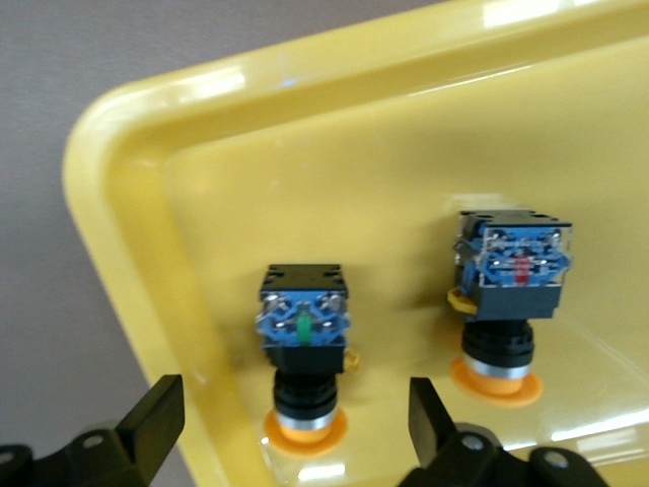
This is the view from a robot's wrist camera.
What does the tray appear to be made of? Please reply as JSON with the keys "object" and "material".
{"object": "tray", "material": "plastic"}
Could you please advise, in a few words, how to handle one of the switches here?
Grip the body gently, avoiding the contacts.
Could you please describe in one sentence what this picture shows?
Two push-button switches with orange caps and blue contact blocks lie in a shiny yellow tray on a grey surface, with black gripper fingers at the bottom edge.
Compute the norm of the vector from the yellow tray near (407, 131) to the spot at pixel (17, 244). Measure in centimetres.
17.6
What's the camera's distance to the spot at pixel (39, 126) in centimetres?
15.7
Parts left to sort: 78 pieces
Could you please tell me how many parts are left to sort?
There are 78 pieces left to sort.
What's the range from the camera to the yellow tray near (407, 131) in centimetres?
16.1
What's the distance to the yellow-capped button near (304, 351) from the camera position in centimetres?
15.7
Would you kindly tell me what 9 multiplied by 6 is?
It is 54.
